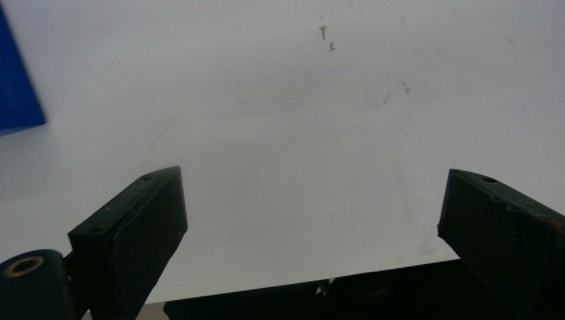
What's the distance between the spot at pixel (287,140) and the spot at pixel (368,198) in centimetres? A rough figure will do.
7
distance camera the spot at pixel (247,150)
Report lengths in centimetres. A rough figure will do.
19
In this picture, how far from the camera is the spot at pixel (123,252) in centimetres? A rough figure will do.
6
checking depth order, the spot at pixel (287,140) or the spot at pixel (115,208) nearer the camera?
spot at pixel (115,208)
Tell me how far into the scene the spot at pixel (368,198) sits, measured from the camera. Report lengths in centimetres. A rough figure will do.
19
What's the camera's distance to the spot at pixel (127,158) in centimetres? A rough figure will do.
19
How far into the scene is the spot at pixel (47,84), counting from the camera in centimetres? A rough figure will do.
18
